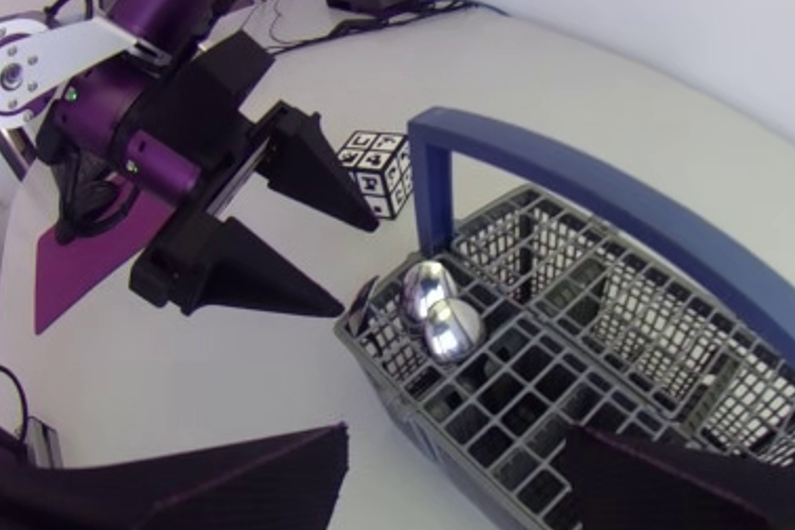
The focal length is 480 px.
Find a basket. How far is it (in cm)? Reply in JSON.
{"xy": [568, 287], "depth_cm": 24.3}
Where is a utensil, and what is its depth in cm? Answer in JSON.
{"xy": [455, 329], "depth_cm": 22.0}
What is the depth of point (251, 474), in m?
0.068
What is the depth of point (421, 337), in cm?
22.5
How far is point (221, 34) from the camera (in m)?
0.934
